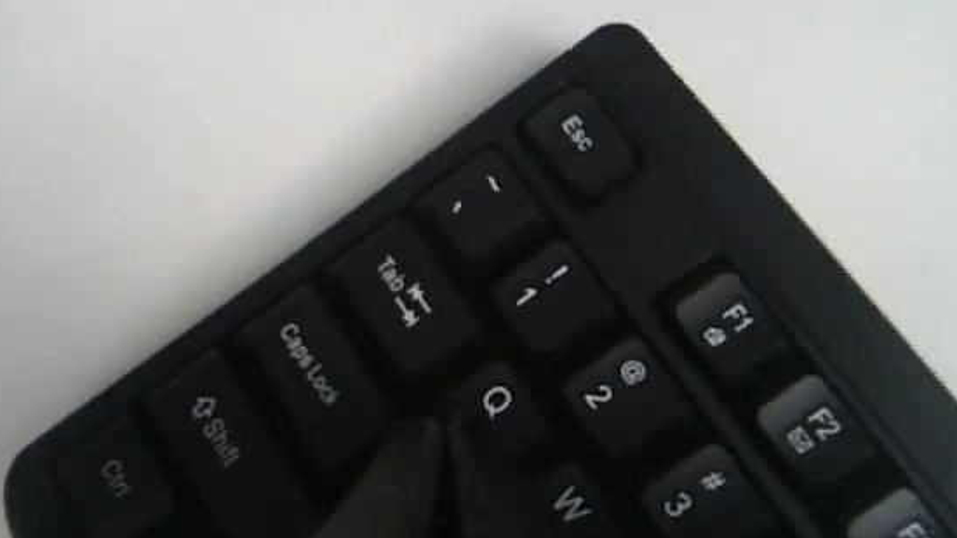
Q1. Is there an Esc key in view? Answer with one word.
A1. Yes

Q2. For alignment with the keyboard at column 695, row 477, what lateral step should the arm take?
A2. right 37 millimetres

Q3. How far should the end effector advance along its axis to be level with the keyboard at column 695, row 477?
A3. about 7 millimetres

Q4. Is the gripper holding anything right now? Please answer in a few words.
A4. Nothing held; it's over the keys.

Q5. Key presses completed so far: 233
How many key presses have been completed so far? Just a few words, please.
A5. 233 key presses

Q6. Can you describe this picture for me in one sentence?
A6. The corner of a black keyboard with white lettering lies at an angle on a plain white surface, with dark gripper tips at the bottom edge of the view.

